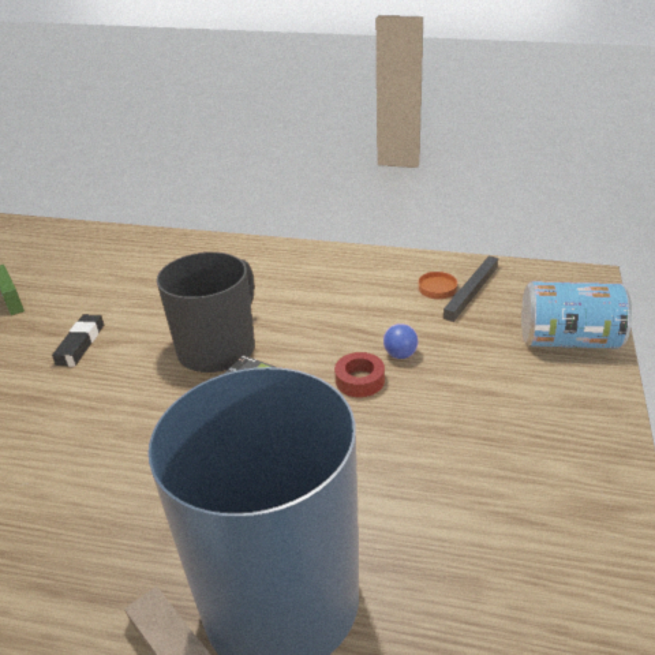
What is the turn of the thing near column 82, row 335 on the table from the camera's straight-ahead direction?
roughly 11 degrees
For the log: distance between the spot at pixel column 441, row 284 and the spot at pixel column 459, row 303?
roughly 6.8 cm
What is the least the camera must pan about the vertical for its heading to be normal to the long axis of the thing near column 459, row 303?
roughly 57 degrees
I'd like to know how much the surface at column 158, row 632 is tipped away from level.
roughly 0 degrees
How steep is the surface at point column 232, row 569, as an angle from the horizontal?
roughly 89 degrees
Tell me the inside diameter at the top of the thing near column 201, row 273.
roughly 9.1 cm
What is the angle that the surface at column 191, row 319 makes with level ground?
roughly 89 degrees
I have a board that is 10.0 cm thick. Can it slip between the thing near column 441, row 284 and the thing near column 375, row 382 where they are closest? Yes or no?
yes
